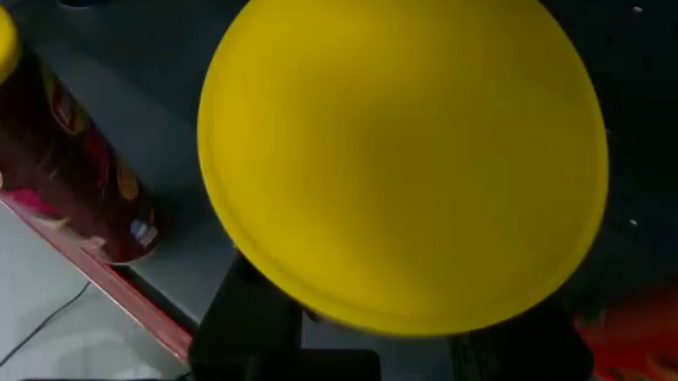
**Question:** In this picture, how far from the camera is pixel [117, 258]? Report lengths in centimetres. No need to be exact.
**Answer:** 31

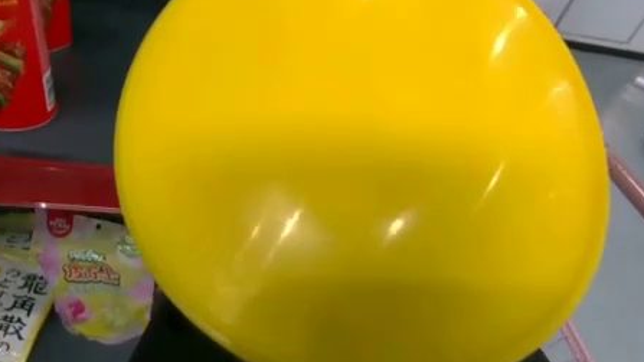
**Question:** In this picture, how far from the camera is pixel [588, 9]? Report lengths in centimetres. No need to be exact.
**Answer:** 361

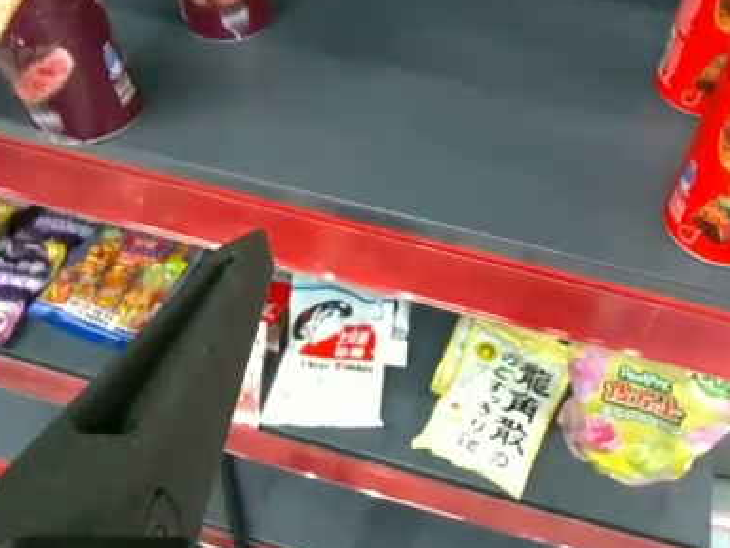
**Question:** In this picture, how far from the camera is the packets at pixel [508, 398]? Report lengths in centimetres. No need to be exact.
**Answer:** 70

